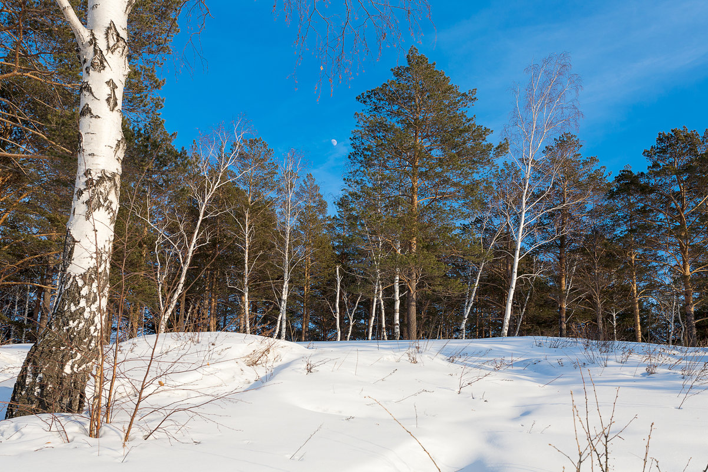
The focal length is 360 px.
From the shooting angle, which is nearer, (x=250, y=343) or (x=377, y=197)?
(x=250, y=343)

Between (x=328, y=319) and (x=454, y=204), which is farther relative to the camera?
(x=328, y=319)

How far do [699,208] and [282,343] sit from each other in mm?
17098

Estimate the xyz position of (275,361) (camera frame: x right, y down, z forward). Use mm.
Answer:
(-995, 1599, 4539)

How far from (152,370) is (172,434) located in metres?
1.68

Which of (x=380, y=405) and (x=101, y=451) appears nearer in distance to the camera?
(x=101, y=451)

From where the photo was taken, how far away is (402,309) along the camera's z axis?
2205cm

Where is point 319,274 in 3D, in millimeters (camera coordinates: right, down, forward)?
(-1892, 2102, 19547)

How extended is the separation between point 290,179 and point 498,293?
13834mm

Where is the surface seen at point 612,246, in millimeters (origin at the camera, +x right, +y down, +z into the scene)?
(11255, 462, 15516)

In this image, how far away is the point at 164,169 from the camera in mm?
12750

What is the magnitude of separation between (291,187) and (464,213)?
7.66m

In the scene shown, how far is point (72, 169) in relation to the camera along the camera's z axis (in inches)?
383

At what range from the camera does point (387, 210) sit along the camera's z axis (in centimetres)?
1338

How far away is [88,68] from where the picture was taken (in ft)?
9.55

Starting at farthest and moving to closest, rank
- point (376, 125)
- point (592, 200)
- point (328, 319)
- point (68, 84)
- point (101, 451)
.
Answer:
point (328, 319) > point (592, 200) > point (376, 125) > point (68, 84) > point (101, 451)

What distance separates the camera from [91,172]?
9.16ft

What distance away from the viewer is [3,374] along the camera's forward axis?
13.5 feet

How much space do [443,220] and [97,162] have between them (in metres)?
11.0

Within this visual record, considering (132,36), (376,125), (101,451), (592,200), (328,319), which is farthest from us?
(328,319)

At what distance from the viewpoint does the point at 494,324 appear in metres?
24.7

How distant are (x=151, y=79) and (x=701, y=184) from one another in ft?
62.8

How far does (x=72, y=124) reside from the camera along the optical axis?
27.9ft
